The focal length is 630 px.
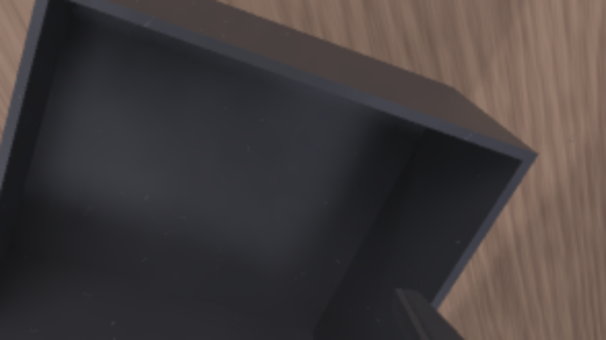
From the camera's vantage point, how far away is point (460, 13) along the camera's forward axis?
0.715 feet

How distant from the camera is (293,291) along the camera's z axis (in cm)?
24.9

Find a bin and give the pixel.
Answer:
(223, 205)

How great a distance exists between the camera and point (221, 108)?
0.213 meters

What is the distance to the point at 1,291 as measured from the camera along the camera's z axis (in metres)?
0.197

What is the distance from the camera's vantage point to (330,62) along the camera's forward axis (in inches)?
7.06
